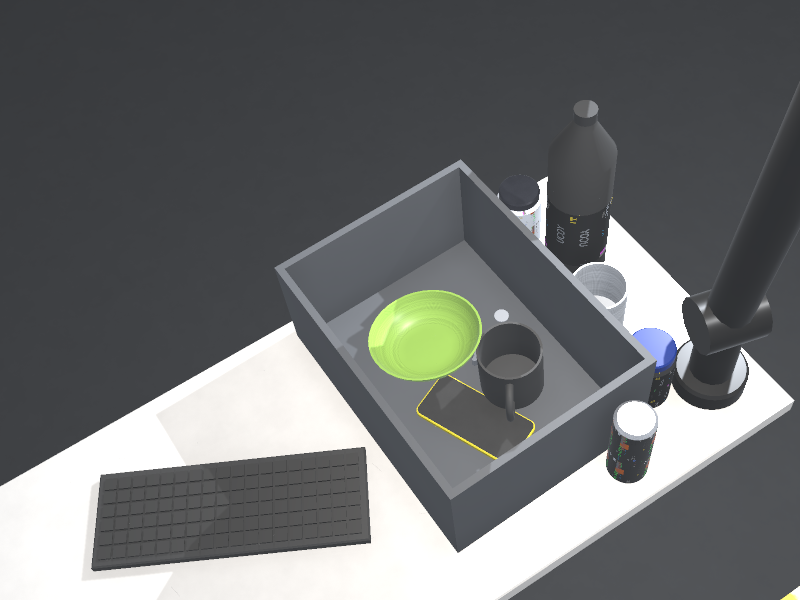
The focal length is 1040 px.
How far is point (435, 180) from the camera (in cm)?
141.5
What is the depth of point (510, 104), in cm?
289.0
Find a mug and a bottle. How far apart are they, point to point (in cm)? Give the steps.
Mug: at (510, 359), depth: about 142.0 cm
Bottle: at (580, 189), depth: about 133.3 cm
Gap in the image plane: about 23.7 cm
Depth gap = 142.0 - 133.3 = 8.7 cm
Distance = sqrt(gap in the image plane^2 + depth gap^2) = sqrt(23.7^2 + 8.7^2) = 25.2 cm
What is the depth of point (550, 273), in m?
1.344
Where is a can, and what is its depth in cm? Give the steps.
Location: (631, 441)
Opposite edges: (610, 436), (652, 447)
Apparent size = sqrt((652 - 610)^2 + (447 - 436)^2) = 43 px
Real size: about 5.2 cm
Depth = focal length * real size / apparent size = 1040 * 5.2 / 43 = 125.8 cm
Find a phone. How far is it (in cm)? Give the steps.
Location: (473, 418)
Opposite edges: (462, 441), (487, 399)
Apparent size = sqrt((487 - 462)^2 + (441 - 399)^2) = 49 px
Real size: about 6.9 cm
Depth = focal length * real size / apparent size = 1040 * 6.9 / 49 = 146.4 cm
